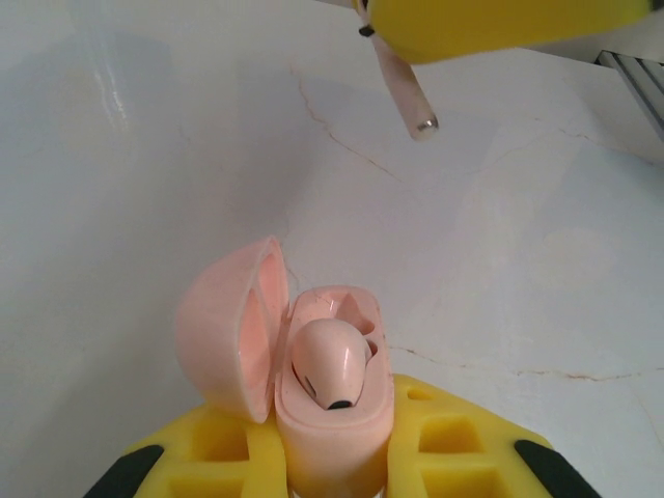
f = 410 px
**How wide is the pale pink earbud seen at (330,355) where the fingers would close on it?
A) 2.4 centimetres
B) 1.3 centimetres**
B)

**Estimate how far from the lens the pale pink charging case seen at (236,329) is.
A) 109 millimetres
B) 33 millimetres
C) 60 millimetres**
C)

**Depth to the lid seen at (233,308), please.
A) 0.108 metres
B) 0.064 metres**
B)

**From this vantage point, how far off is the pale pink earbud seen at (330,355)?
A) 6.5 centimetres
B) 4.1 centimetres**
A)

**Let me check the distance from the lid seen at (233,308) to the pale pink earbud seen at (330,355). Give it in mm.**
17 millimetres.

